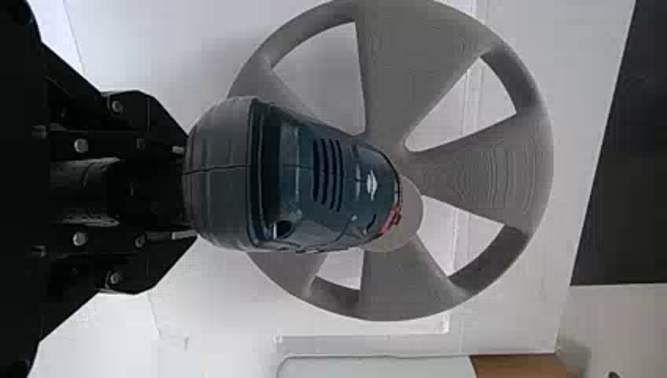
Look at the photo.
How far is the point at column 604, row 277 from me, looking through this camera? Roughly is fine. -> 1.14 m
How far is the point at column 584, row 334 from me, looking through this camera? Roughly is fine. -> 1.24 m
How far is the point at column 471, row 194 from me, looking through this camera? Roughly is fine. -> 0.28 m
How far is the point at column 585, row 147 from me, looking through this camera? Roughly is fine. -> 0.95 m
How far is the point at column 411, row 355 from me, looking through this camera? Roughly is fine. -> 1.18 m
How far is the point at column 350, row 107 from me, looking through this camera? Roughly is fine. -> 0.36 m
